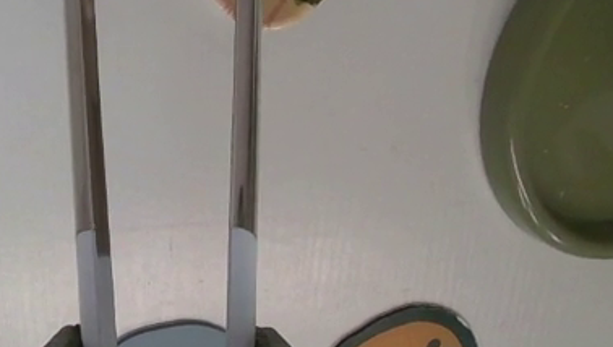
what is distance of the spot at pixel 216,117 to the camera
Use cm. 27.8
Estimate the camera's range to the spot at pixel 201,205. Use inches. 11.3
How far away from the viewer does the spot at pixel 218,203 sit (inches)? 11.4
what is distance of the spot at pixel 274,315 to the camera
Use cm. 32.1
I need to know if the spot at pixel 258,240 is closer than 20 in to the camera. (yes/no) yes
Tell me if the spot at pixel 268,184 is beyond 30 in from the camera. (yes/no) no
